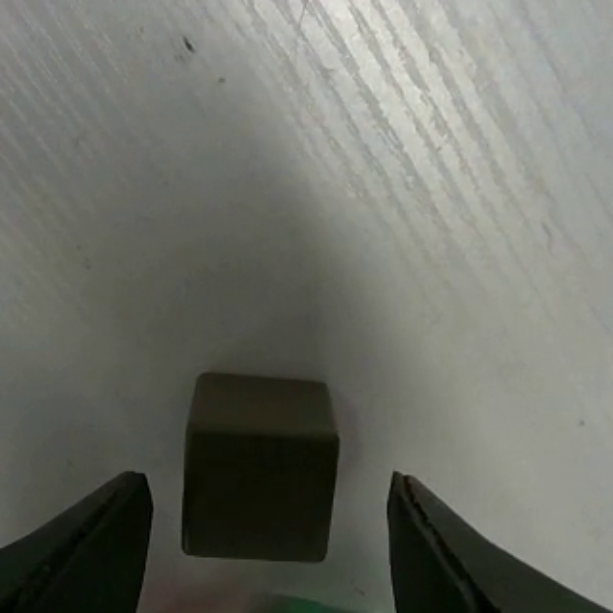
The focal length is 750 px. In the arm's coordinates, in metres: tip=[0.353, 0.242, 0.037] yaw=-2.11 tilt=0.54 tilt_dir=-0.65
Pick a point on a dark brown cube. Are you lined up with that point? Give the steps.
Dark brown cube: at (263, 445)
Going straight down, the gripper lands at: (267, 491)
Gap right in the picture: about 0.000 m
Gap up in the picture: about 0.013 m
Picture right, in the arm's axes = (cos(yaw), sin(yaw)) = (cos(-2.11), sin(-2.11)) = (-0.513, -0.858)
Picture up, in the arm's axes = (-sin(yaw), cos(yaw)) = (0.858, -0.513)
Move = gap right * picture right + gap up * picture up = 0.000 * (-0.513, -0.858) + 0.013 * (0.858, -0.513) = (0.011, -0.007) m
Target = tip + move = (0.353, 0.242) + (0.011, -0.007) = (0.364, 0.235) m
Length of the move = sqrt(0.011^2 + (-0.007)^2) = 0.013 m
Lined up (within 0.02 m)? 0.013 < 0.02, so yes
